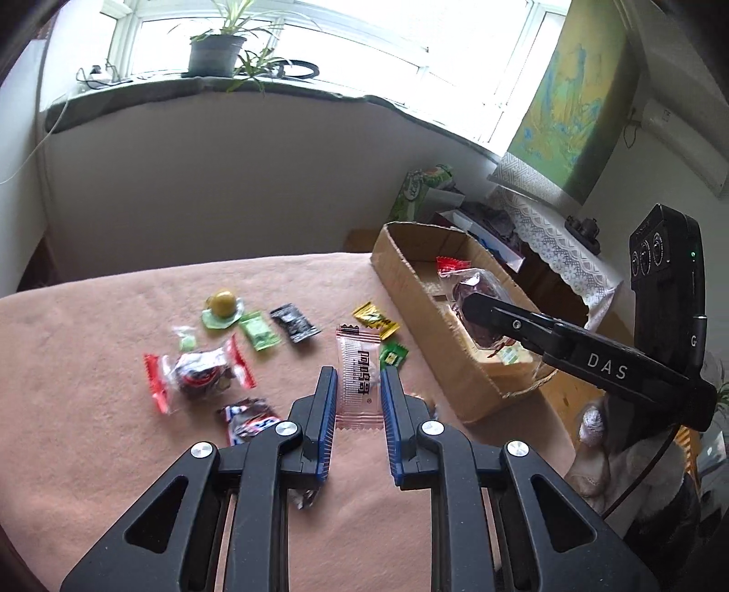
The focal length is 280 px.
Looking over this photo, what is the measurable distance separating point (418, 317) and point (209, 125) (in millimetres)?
595

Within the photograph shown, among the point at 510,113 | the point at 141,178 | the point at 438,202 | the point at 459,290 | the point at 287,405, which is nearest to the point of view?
the point at 459,290

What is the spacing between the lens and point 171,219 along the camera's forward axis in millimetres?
574

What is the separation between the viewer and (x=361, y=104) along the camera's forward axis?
0.598m

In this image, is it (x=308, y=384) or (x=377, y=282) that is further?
(x=377, y=282)

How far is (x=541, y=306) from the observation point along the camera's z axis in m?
1.250

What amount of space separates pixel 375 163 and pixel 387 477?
79.8cm

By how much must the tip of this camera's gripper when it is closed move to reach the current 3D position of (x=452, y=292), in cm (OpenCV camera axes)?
(6.0, -4.2, 4.4)

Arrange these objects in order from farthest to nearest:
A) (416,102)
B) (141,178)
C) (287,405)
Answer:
(416,102) → (141,178) → (287,405)

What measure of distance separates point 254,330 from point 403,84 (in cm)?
168.7

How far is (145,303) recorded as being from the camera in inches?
8.67

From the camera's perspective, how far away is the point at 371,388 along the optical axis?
11.0 cm

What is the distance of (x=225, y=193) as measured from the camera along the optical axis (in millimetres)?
612

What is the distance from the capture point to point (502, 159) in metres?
0.904

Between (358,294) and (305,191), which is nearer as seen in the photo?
(358,294)

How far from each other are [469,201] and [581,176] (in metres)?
1.104

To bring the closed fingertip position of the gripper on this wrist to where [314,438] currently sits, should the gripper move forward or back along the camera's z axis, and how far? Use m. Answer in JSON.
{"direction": "back", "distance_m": 0.056}

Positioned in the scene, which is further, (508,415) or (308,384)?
(508,415)

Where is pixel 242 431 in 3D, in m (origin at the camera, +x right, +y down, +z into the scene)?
(-0.073, 0.079, 0.150)

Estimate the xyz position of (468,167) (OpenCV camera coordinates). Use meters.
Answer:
(0.418, -0.520, 0.931)

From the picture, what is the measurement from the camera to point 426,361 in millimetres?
287

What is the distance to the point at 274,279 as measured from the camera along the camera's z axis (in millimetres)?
303

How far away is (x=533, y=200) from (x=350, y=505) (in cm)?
152.7

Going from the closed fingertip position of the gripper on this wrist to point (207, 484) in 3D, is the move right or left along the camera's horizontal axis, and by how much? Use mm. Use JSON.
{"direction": "left", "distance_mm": 38}

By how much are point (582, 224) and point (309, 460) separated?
146.3 centimetres

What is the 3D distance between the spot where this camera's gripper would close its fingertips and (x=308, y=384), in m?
0.112

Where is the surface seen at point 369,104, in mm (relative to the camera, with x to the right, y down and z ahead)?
(26, -526, 606)
